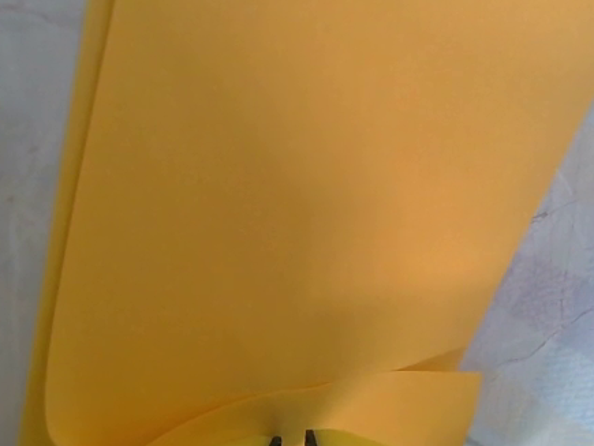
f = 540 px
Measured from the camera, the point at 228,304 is 7.3 cm away.
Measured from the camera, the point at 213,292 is 7.1 cm away.
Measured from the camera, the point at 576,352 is 18.3 cm away.
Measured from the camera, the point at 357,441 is 8.1 cm away.
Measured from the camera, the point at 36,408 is 5.9 cm away.
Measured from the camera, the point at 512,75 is 9.4 cm away.
